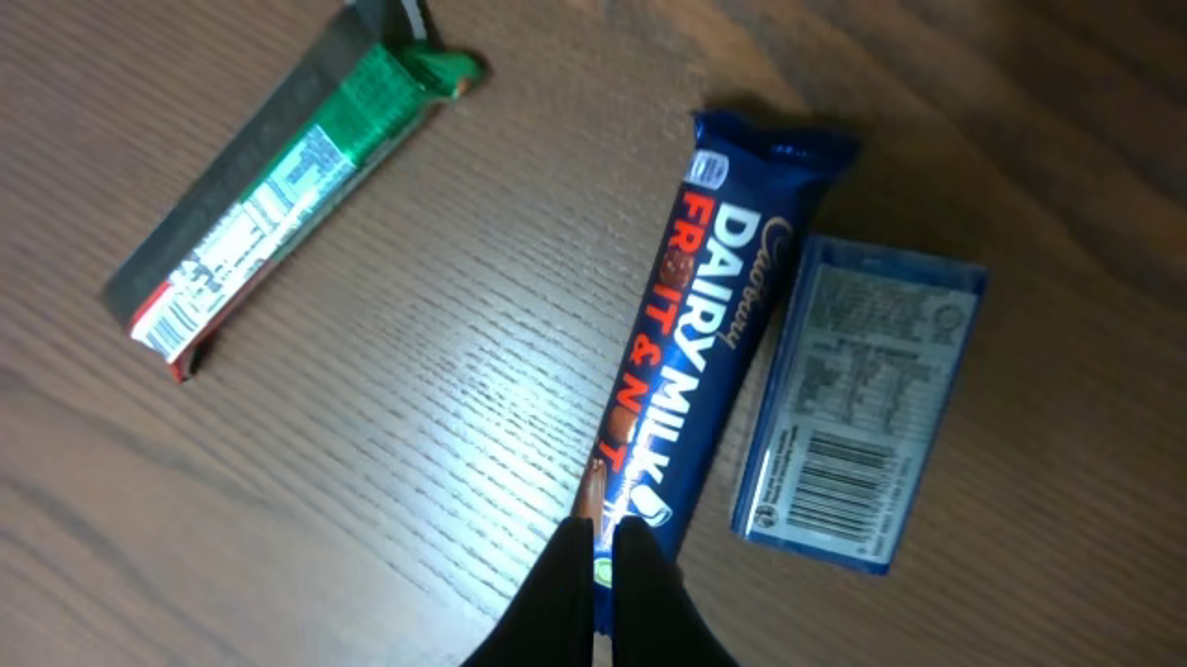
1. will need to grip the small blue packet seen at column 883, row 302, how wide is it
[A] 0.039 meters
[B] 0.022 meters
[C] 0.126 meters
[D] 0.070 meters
[A]
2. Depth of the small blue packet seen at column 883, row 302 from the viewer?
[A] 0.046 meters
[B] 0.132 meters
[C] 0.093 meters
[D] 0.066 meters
[B]
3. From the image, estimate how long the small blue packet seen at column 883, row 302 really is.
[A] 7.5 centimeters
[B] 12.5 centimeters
[A]
